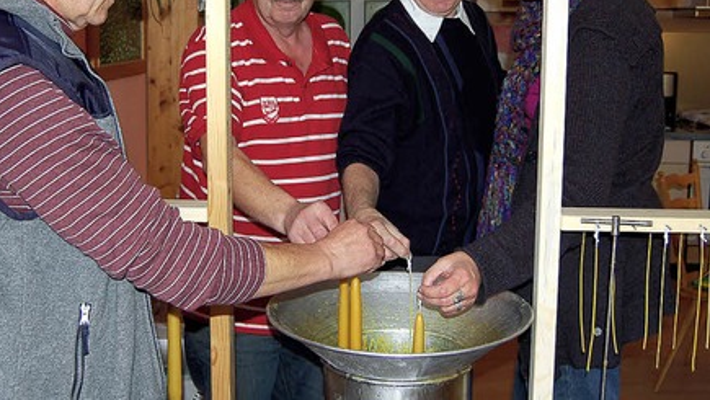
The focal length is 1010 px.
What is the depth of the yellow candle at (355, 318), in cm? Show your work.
Opposite edges: (356, 277), (356, 350)
Actual size ≈ 9.9 cm
Size in the image = 350 − 277 = 73 px
Depth = focal length × actual size / size in the image = 1010 × 9.9 / 73 = 137.0 cm
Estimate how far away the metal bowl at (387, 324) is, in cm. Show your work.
Opposite edges: (270, 322), (531, 322)
Actual size ≈ 38.4 cm
Size in the image = 531 − 270 = 261 px
Depth = focal length × actual size / size in the image = 1010 × 38.4 / 261 = 148.6 cm
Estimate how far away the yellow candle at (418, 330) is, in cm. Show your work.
Opposite edges: (418, 312), (418, 353)
Actual size ≈ 5.6 cm
Size in the image = 353 − 312 = 41 px
Depth = focal length × actual size / size in the image = 1010 × 5.6 / 41 = 138.0 cm
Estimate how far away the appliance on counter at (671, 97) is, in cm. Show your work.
Opposite edges: (671, 71), (669, 130)
Actual size ≈ 30.4 cm
Size in the image = √((671 − 669)² + (130 − 71)²) = 59 px
Depth = focal length × actual size / size in the image = 1010 × 30.4 / 59 = 520.4 cm
